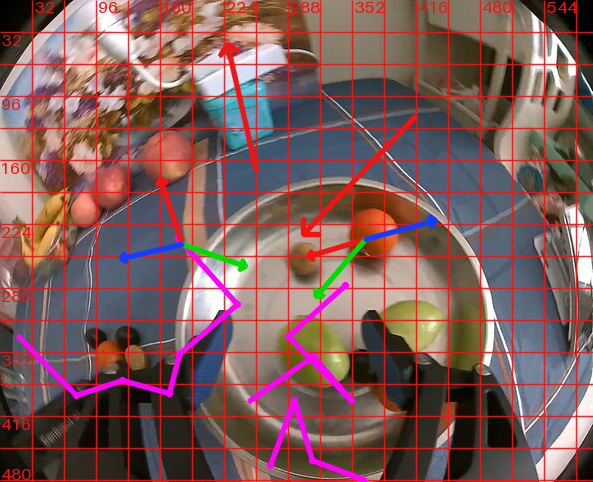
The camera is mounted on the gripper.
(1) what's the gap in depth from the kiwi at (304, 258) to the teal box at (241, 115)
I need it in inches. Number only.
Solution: 2.9
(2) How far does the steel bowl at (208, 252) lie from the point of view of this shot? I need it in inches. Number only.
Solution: 6.7
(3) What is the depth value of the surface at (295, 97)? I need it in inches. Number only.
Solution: 12.0
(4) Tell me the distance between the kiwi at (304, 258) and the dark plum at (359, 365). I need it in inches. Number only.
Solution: 3.3
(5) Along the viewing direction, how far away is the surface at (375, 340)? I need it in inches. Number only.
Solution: 3.6
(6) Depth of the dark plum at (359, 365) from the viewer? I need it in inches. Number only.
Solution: 5.0
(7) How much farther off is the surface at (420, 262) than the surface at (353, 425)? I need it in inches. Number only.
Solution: 1.7
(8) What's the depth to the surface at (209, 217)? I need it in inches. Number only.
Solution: 8.6
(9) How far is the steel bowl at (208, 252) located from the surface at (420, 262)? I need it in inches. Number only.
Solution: 6.7
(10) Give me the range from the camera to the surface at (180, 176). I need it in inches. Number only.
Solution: 10.4
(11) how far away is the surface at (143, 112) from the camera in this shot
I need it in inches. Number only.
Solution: 9.6
